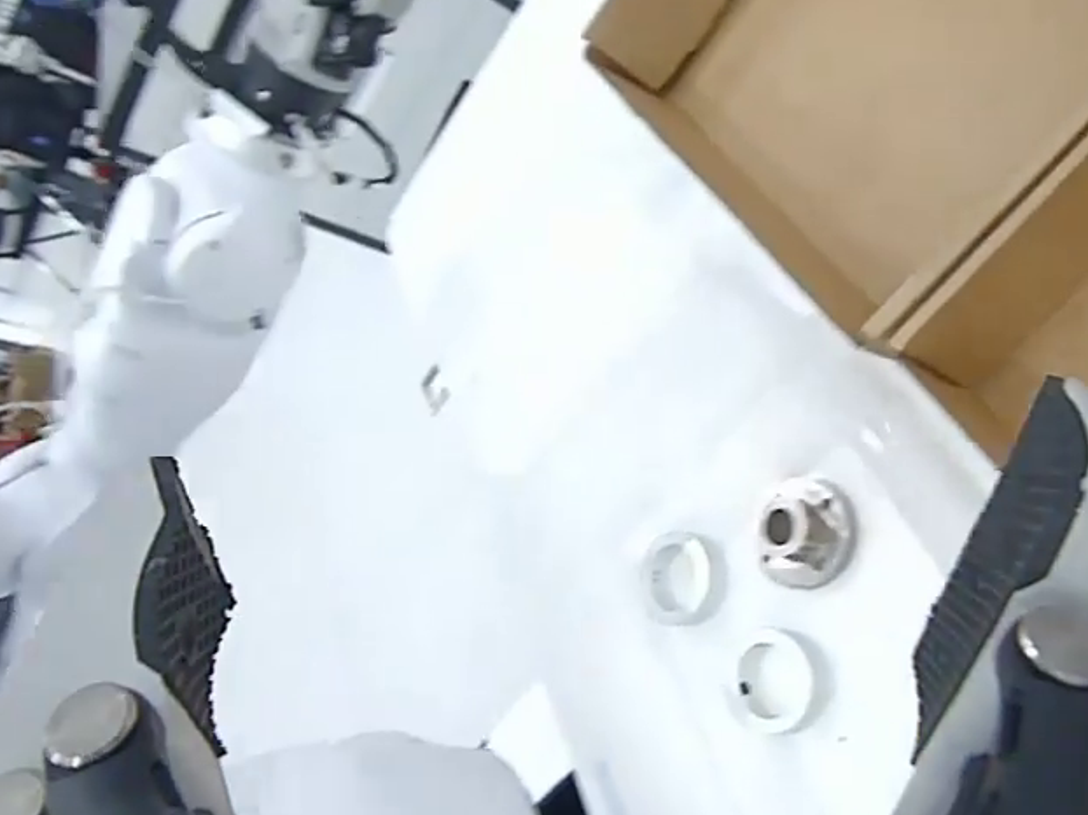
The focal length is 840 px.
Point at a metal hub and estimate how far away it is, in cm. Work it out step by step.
Position in the image: (807, 532)
Opposite edges: (804, 478), (804, 590)
Span in the image = 590 - 478 = 112 px
Real span ≈ 5.5 cm
Distance = focal length * real span / span in the image = 840 * 5.5 / 112 = 41.2 cm
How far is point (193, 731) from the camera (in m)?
0.084
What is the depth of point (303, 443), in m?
2.843
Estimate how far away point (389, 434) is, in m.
2.395
